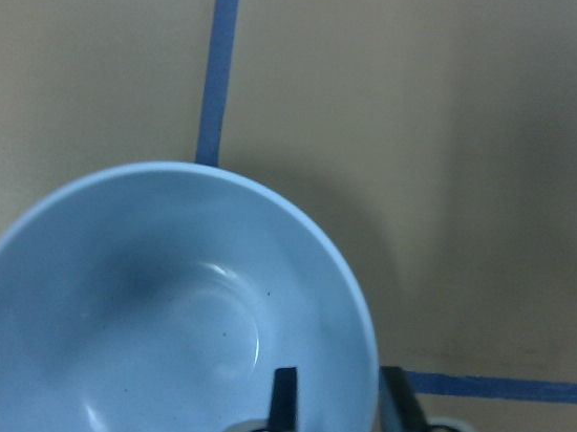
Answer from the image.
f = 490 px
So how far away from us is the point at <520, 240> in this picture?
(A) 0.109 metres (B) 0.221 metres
(B) 0.221 metres
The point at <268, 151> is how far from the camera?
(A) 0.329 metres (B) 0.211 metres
(B) 0.211 metres
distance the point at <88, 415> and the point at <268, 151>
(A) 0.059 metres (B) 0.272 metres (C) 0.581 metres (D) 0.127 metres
(D) 0.127 metres
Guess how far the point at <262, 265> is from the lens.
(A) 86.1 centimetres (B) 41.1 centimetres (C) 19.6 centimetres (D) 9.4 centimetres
(C) 19.6 centimetres
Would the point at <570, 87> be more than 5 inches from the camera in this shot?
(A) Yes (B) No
(A) Yes
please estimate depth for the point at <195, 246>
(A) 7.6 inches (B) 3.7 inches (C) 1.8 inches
(A) 7.6 inches
